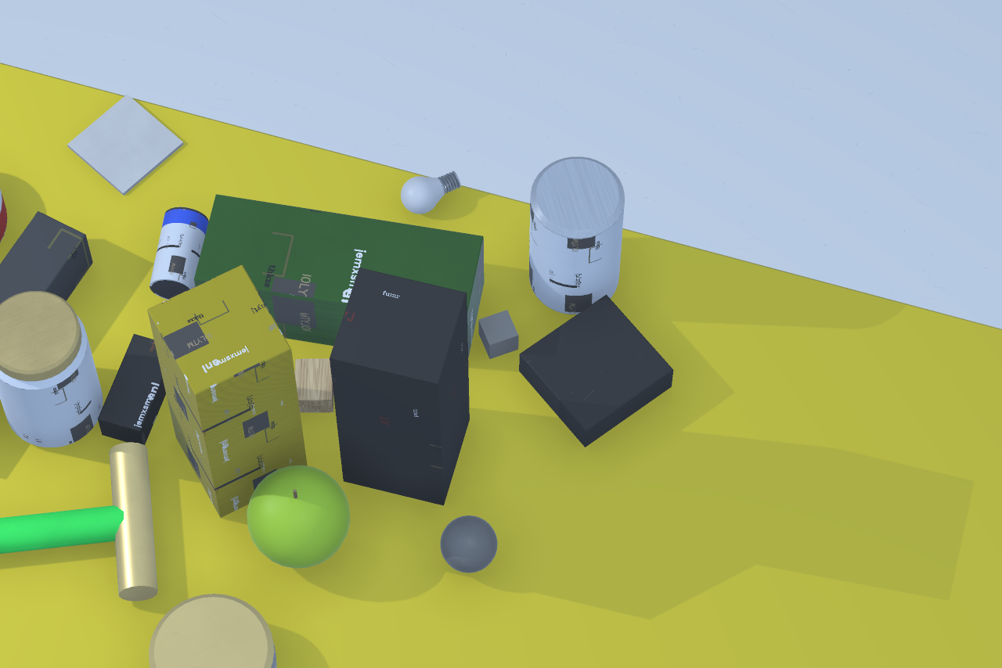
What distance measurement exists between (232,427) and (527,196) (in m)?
1.344

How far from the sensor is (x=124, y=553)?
2068 mm

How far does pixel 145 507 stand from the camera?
2.088 m

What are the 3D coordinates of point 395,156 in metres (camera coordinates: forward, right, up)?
(3.334, -0.117, 0.198)

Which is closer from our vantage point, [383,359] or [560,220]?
[383,359]

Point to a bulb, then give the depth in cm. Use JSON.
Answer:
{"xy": [427, 192], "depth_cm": 220.0}

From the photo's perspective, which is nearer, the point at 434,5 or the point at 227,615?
the point at 227,615

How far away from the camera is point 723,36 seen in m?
3.407

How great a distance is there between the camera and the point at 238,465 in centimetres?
205.1

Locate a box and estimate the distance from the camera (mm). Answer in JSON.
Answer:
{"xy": [134, 394], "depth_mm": 2121}

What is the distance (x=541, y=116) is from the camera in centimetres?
335.8

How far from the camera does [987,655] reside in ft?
6.758

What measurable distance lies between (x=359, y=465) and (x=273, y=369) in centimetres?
15.3

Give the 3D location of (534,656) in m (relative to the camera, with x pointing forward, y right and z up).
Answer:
(2.060, 0.023, -0.222)

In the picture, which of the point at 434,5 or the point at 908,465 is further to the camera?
the point at 434,5

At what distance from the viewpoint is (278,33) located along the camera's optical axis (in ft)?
11.185

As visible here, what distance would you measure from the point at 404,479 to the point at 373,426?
3.07 inches

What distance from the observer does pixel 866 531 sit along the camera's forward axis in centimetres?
210.3

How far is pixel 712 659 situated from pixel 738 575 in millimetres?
66
